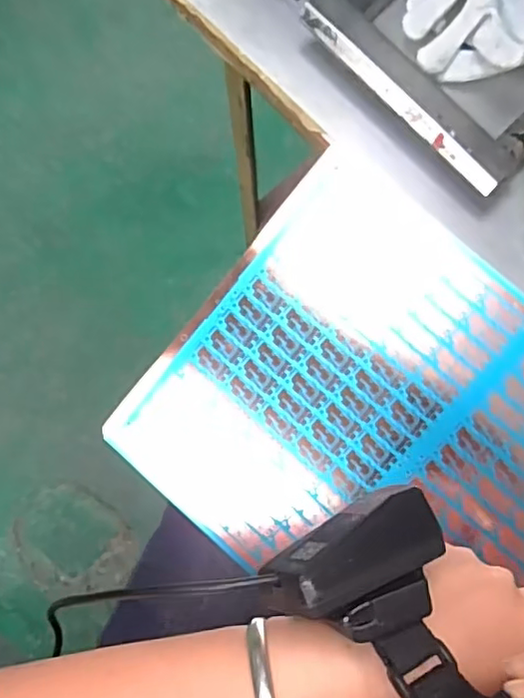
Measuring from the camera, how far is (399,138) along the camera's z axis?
49.7cm

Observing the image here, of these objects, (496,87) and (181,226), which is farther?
(181,226)

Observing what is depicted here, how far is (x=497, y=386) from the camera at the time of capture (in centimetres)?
36.6

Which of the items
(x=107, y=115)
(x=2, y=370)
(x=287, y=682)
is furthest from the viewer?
(x=107, y=115)

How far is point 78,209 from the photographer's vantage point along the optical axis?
1.052 metres

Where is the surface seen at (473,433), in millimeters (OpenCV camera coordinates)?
(131, 53, 369)

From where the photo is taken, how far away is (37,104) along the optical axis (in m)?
1.099

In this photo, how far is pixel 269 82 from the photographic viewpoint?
52.0cm

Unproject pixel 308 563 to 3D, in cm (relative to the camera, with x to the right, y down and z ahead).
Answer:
(1.6, 7.3, 19.9)

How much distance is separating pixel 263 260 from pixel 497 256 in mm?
193

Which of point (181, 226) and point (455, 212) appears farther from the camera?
point (181, 226)

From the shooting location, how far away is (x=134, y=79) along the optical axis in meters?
1.088

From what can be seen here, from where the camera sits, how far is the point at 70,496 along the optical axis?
94.1 centimetres

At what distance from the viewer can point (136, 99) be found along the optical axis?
1.083 meters

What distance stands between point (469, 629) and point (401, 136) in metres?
0.384

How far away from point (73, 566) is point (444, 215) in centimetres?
74.9

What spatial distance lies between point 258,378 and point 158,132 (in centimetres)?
77.1

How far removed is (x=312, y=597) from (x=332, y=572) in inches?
0.46

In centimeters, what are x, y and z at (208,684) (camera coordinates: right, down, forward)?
(-2.1, 13.1, 22.7)

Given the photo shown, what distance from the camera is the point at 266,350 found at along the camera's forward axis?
0.407 metres

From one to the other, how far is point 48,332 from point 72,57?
0.461m

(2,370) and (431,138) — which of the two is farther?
(2,370)

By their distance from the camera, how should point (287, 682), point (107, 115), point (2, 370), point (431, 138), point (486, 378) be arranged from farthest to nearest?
1. point (107, 115)
2. point (2, 370)
3. point (431, 138)
4. point (486, 378)
5. point (287, 682)
